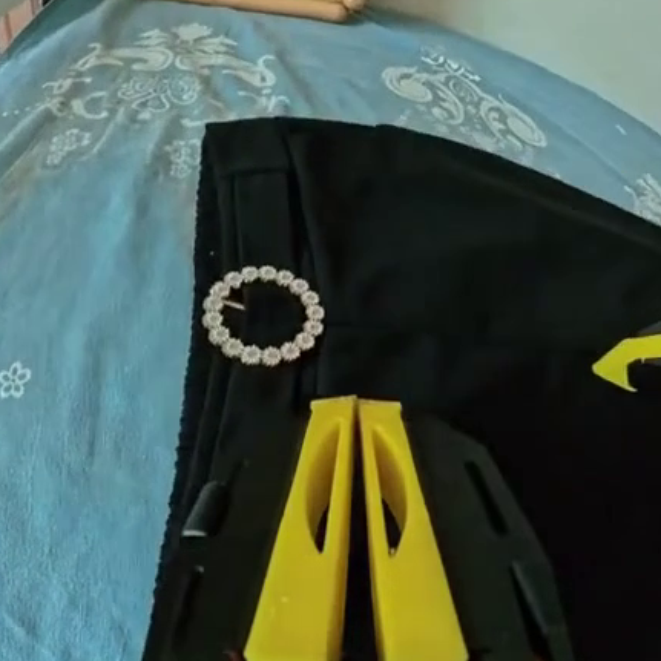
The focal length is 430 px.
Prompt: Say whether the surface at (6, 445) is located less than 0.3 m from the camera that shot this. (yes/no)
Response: yes

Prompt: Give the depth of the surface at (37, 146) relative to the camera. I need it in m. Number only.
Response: 0.290

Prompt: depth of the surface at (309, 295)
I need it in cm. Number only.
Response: 24.6

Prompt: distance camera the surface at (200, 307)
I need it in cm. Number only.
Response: 23.4

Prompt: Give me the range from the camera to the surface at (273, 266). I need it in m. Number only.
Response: 0.256

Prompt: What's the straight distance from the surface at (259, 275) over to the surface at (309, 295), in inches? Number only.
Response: 1.2

